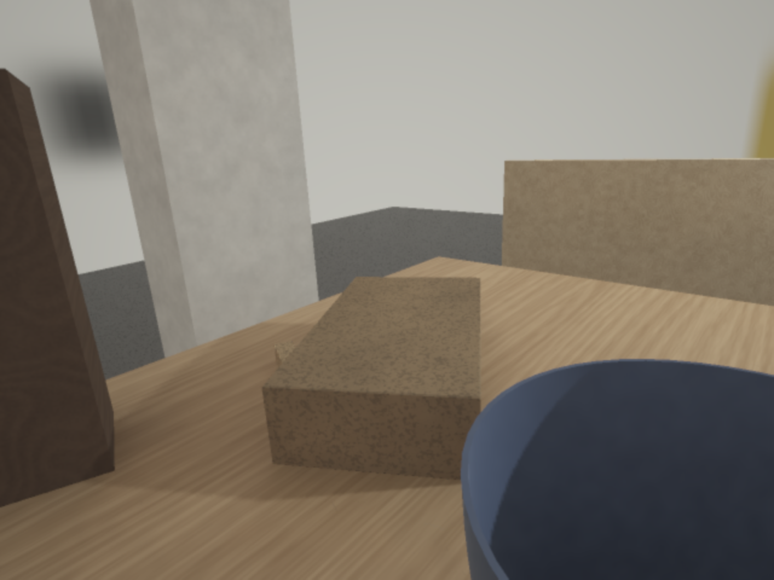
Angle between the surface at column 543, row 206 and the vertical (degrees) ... 0 degrees
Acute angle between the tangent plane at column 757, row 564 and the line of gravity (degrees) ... 12 degrees
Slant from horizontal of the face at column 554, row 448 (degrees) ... 83 degrees
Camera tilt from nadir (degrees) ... 72 degrees
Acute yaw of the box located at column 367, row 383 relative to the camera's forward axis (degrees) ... 11 degrees
